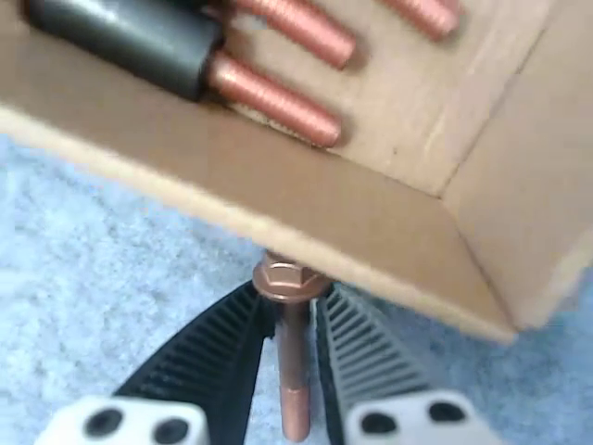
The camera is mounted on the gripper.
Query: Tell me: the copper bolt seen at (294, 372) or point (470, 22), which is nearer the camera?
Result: Point (470, 22)
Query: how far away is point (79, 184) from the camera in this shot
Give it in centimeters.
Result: 11.9 centimeters
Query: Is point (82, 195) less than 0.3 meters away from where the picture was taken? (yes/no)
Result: Yes
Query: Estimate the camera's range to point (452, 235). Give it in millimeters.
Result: 90 millimeters
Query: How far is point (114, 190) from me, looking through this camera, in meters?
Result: 0.118 meters
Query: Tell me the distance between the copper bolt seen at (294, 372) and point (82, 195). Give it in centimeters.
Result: 8.0 centimeters
